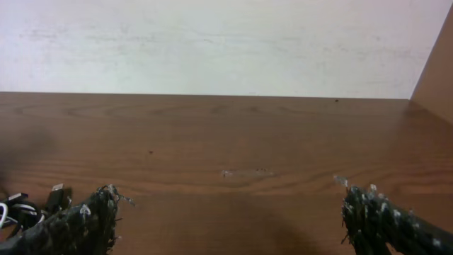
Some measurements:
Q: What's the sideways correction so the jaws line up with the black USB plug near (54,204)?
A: 209 mm left, approximately.
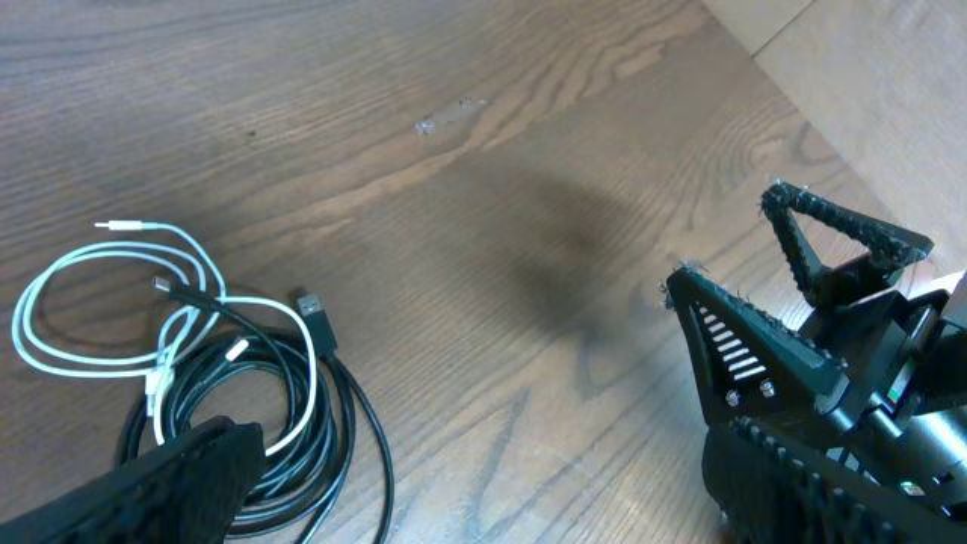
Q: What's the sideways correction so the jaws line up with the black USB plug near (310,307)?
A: 112 mm left, approximately.
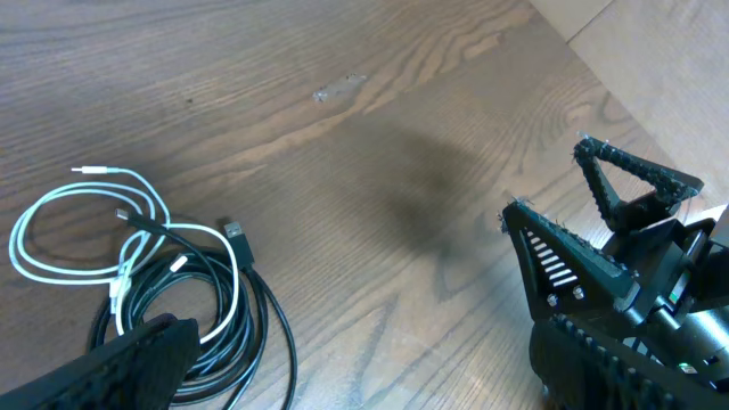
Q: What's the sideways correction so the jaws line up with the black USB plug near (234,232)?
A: 112 mm left, approximately.
